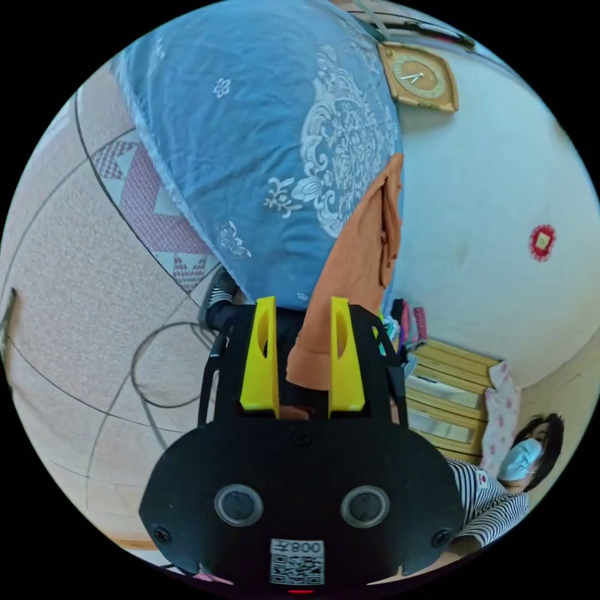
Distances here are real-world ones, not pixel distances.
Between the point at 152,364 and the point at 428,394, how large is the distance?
267.2 cm

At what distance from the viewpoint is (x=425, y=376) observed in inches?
70.40

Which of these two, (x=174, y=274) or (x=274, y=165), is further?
(x=174, y=274)

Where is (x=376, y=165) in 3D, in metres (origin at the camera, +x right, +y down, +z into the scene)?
(0.240, -0.446, 0.428)

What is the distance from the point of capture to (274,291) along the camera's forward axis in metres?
0.465

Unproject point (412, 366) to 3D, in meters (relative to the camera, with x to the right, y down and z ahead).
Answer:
(1.010, 0.566, 1.362)

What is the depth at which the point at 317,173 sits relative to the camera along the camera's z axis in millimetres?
210

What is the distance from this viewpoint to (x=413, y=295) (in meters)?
1.738

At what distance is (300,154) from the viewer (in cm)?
18.1

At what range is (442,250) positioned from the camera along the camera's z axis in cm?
116.7

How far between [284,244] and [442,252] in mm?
1552

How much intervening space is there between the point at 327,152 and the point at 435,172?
1.201m

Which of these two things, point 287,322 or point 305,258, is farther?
point 287,322

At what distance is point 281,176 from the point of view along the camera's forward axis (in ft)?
0.659

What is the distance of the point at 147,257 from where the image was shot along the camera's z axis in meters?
0.517

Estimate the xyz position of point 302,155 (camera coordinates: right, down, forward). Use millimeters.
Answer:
(2, -197, 184)

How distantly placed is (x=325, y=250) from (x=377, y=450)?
0.303 m

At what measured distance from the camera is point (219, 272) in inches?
29.32

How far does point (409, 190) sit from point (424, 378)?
2.108 meters

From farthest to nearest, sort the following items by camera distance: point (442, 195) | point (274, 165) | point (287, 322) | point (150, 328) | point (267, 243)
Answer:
point (442, 195) > point (150, 328) > point (287, 322) > point (267, 243) > point (274, 165)

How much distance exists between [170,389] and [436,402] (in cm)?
264.9

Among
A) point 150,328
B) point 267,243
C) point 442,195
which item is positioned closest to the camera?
point 267,243

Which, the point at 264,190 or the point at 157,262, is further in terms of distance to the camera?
the point at 157,262
